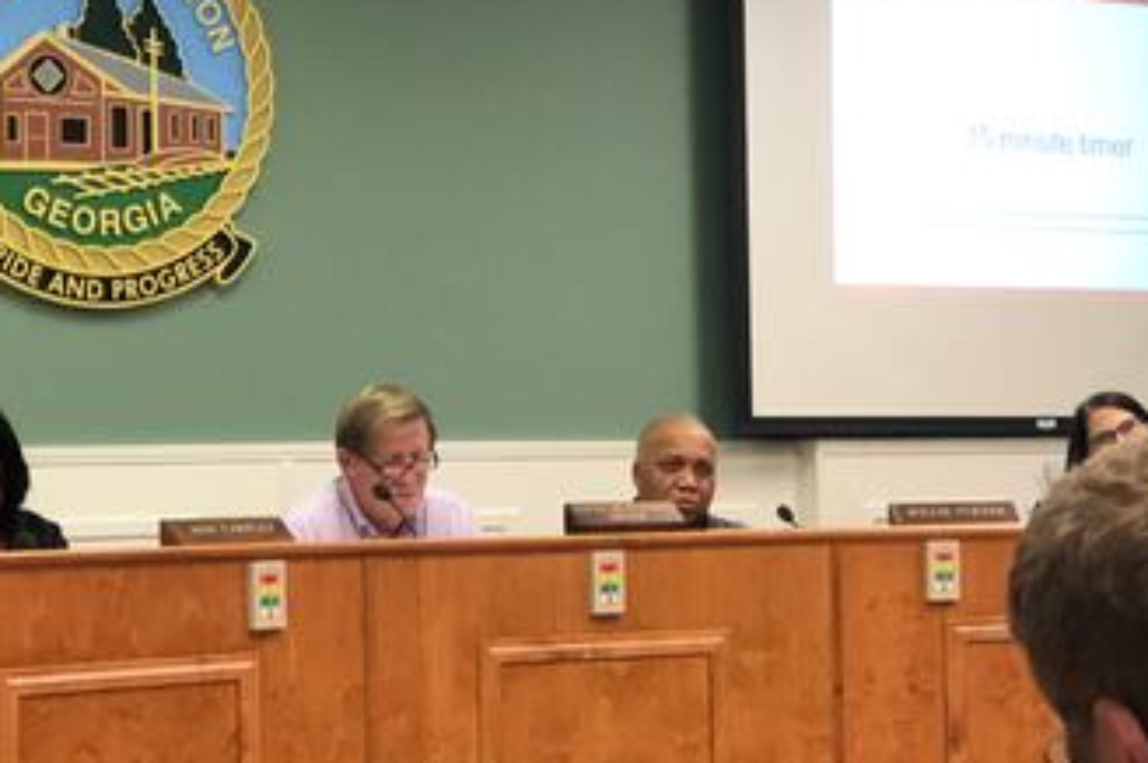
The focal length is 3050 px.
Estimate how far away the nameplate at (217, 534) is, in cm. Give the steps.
Endpoints: (158, 534), (289, 529)
Actual size ≈ 22.2 cm
Size in pixels = √((289 − 158)² + (534 − 529)²) = 131 px
Depth = focal length × actual size / size in pixels = 3050 × 22.2 / 131 = 516.9 cm
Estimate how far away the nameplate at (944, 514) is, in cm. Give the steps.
Endpoints: (885, 514), (1019, 512)
Actual size ≈ 25.3 cm
Size in pixels = √((1019 − 885)² + (514 − 512)²) = 134 px
Depth = focal length × actual size / size in pixels = 3050 × 25.3 / 134 = 575.9 cm
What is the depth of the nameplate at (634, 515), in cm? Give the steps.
Endpoints: (562, 518), (684, 514)
Actual size ≈ 22.1 cm
Size in pixels = √((684 − 562)² + (518 − 514)²) = 122 px
Depth = focal length × actual size / size in pixels = 3050 × 22.1 / 122 = 552.5 cm
